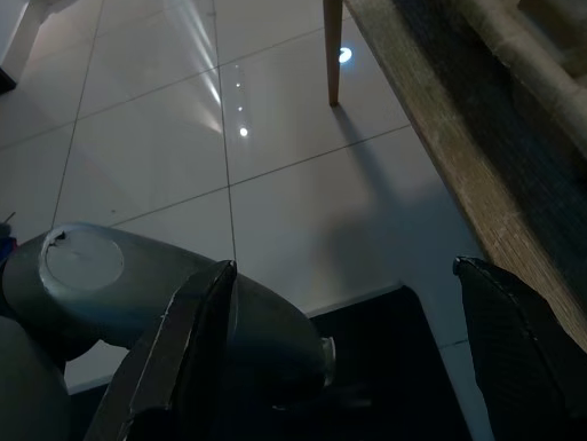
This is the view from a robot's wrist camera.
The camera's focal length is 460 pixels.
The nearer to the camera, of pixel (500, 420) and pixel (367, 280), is pixel (500, 420).
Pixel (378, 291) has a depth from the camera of 0.865 m.
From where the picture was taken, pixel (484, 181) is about 0.173 m away.
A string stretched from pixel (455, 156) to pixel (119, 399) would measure 0.155 m.
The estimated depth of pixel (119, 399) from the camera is 0.068 m.
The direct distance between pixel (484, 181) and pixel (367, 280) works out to 0.723 m.
